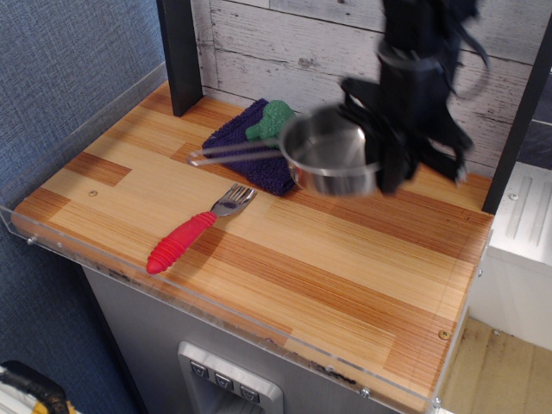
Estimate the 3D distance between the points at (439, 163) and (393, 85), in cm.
5.9
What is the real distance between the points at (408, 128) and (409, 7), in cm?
7.8
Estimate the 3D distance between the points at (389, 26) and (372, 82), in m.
0.07
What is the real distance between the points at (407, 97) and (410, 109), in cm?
0.9
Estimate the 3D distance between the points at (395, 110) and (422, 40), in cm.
5.3
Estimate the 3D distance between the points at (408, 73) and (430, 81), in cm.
2.6
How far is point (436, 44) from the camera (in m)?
0.30
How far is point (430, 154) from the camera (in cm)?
34.1
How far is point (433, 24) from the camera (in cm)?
28.5
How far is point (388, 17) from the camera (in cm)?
29.7
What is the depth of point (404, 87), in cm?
31.7
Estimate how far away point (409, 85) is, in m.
0.31
